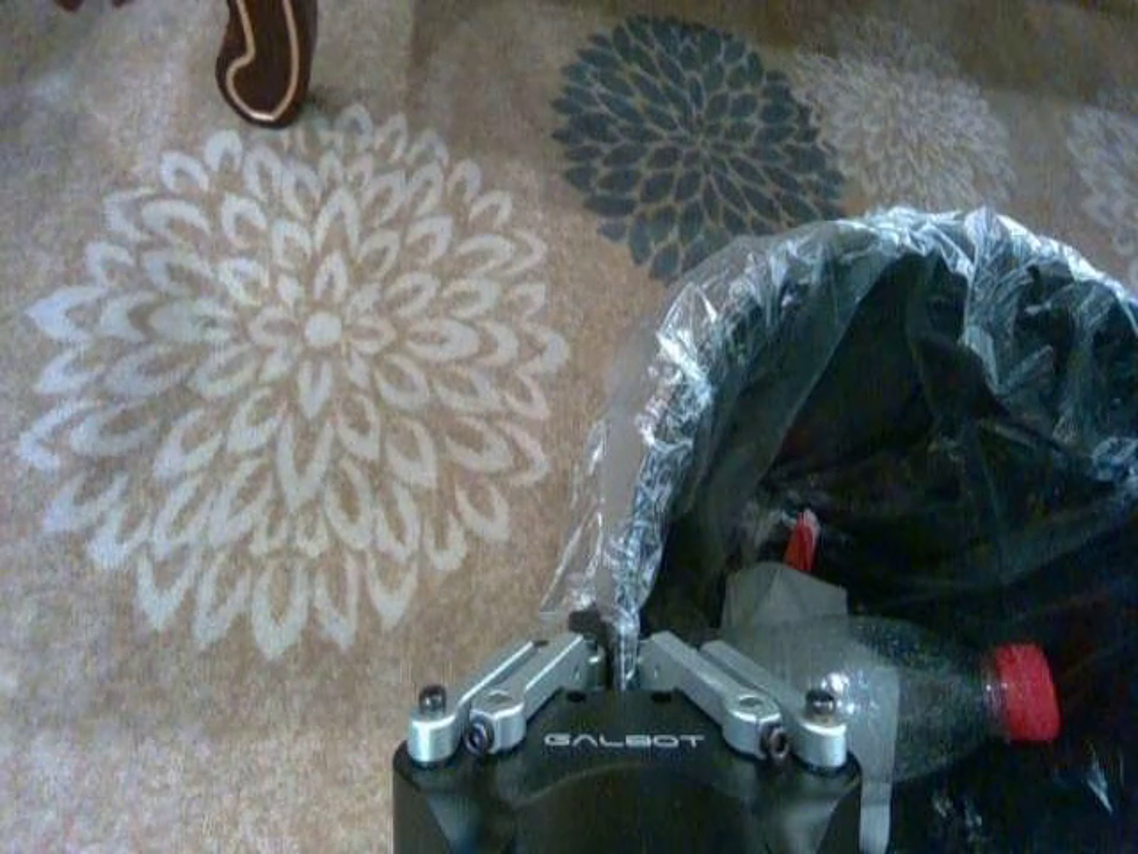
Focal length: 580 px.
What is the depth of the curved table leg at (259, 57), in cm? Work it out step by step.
Physical size ≈ 8.2 cm
Edge pixels: (220, 51), (309, 66)
Size in pixels = √((309 − 220)² + (66 − 51)²) = 90 px
Distance from the camera = focal length × physical size ÷ size in pixels = 580 × 8.2 ÷ 90 = 52.8 cm
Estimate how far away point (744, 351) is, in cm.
18.0
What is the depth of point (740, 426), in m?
0.20
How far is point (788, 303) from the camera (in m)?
0.18
